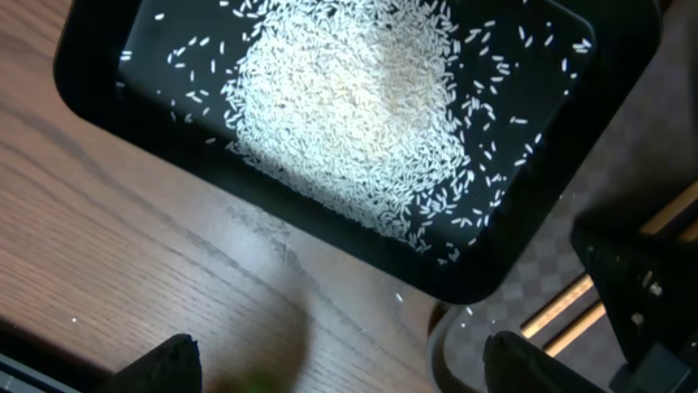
Operator: Depth reading at point (38,242) in mm? Format: JSON
Robot: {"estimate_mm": 285}
Operator: i need the depth for point (17,260)
Answer in mm. Format: JSON
Robot: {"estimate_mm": 288}
Operator: Looking at this photo, what's the depth of point (618,281) in mm? Format: JSON
Robot: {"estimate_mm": 239}
Operator: the depth at point (631,186) in mm? Format: JSON
Robot: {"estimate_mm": 264}
Operator: need distance point (235,275) to point (631,186)
Answer in mm. Format: JSON
Robot: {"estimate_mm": 261}
